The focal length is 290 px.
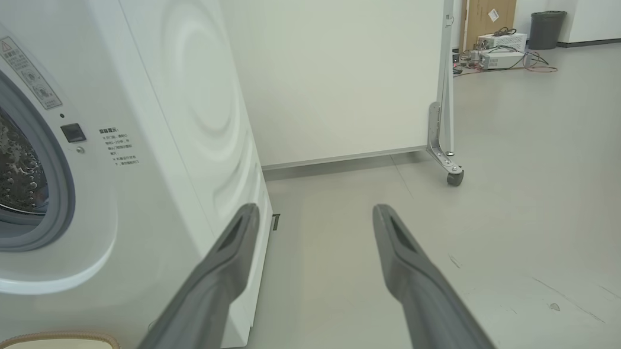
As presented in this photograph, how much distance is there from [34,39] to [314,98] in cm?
86.9

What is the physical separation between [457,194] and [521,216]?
19.6 centimetres

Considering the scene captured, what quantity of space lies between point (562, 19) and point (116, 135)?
15.378 ft

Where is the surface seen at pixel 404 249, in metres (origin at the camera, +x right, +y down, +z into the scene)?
(0.029, 0.024, 0.090)

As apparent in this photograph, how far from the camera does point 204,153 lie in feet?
1.588

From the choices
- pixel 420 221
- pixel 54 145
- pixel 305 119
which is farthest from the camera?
pixel 305 119

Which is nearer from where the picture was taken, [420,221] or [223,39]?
[223,39]

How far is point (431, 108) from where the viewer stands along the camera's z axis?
111.6cm

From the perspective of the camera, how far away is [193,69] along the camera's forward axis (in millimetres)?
491

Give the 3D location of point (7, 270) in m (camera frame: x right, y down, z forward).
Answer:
(-0.516, 0.161, 0.446)

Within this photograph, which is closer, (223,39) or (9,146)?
(9,146)

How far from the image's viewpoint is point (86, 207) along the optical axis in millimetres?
398

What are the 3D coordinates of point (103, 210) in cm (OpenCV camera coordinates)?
(-29.0, 4.9, 39.1)

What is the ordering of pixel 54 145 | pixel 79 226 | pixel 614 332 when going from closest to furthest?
1. pixel 54 145
2. pixel 79 226
3. pixel 614 332

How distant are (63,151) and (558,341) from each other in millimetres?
838

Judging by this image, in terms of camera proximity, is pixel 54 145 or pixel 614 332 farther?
pixel 614 332

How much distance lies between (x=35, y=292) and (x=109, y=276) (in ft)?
0.514

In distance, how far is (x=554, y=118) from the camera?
1437mm

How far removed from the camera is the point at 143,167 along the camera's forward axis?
35.3 centimetres

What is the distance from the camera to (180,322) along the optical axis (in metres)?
0.063

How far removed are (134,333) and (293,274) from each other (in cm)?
37.7

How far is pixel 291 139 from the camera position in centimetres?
116.9

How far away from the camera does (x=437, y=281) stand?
7.8 cm
